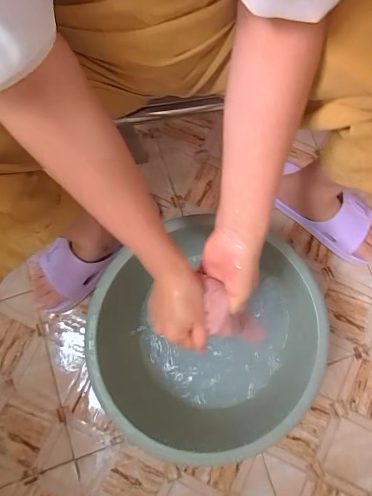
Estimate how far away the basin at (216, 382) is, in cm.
53.2
